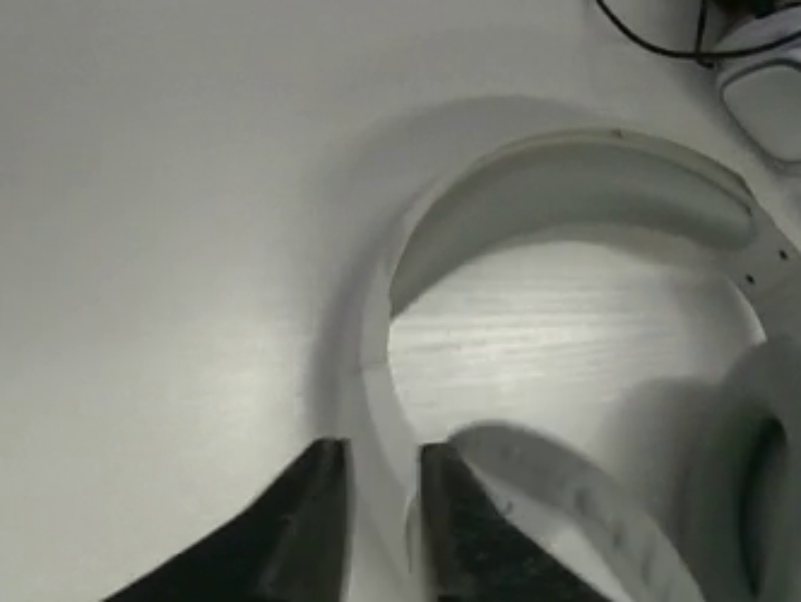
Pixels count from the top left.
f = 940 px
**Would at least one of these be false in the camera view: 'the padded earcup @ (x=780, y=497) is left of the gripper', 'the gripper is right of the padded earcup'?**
yes

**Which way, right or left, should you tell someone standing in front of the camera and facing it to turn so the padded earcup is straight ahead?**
left

